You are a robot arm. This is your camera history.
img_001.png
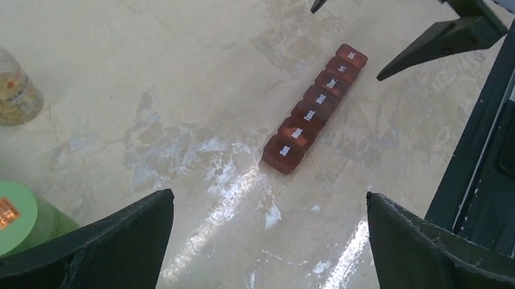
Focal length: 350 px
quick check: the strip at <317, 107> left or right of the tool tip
right
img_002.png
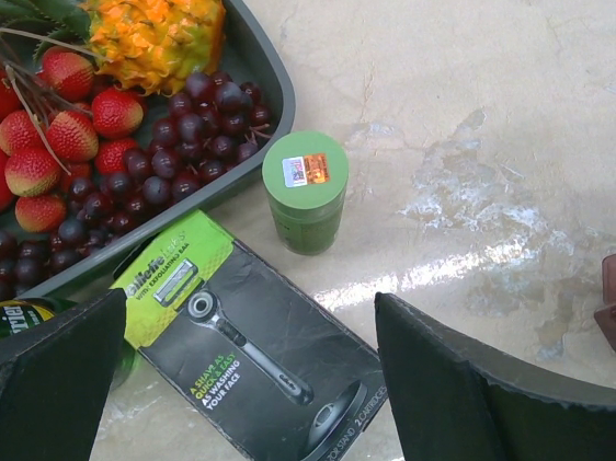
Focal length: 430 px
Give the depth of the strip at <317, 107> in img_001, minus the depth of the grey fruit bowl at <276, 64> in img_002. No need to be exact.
81 millimetres
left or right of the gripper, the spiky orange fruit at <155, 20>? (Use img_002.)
left
